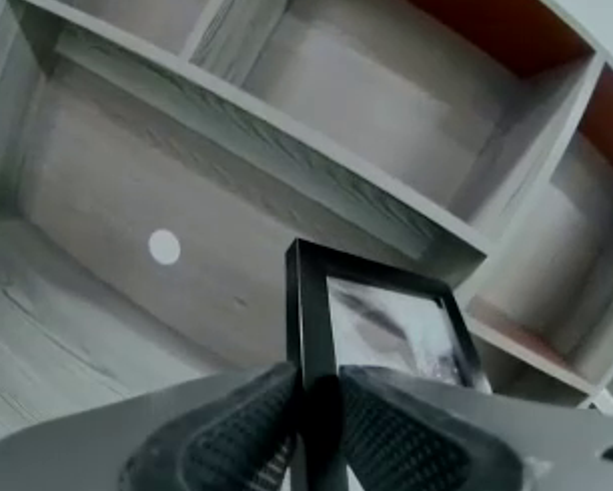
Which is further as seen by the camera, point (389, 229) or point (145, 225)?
point (145, 225)

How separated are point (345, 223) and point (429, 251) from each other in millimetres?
107

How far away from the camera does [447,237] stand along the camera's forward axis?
32.1 cm

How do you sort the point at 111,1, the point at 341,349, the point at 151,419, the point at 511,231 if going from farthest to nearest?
1. the point at 111,1
2. the point at 511,231
3. the point at 341,349
4. the point at 151,419

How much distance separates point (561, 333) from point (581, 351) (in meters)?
0.047

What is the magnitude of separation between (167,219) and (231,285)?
12.5 cm

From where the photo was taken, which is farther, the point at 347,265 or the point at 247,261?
the point at 247,261

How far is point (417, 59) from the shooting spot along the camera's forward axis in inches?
12.04

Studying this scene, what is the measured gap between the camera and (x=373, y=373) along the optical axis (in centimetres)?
10.4

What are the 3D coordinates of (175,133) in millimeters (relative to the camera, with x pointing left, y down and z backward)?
(169, -141, -353)

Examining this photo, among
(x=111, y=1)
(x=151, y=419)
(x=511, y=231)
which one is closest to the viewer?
(x=151, y=419)

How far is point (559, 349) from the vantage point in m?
0.344

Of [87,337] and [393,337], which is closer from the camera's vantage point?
[393,337]

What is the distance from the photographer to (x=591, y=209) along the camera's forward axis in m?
0.328

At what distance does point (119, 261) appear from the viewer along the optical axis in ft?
1.356

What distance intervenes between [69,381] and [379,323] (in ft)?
1.106

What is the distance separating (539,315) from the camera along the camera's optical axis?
37.9 cm

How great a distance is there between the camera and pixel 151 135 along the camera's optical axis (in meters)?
0.357

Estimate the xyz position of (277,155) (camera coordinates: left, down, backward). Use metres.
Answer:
(0.034, -0.104, -0.337)

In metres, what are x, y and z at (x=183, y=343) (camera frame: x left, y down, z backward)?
(0.180, 0.146, -0.422)

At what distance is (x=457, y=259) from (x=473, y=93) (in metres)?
0.209

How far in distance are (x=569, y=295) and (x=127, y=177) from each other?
662 mm

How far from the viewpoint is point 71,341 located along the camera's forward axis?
31.1 centimetres
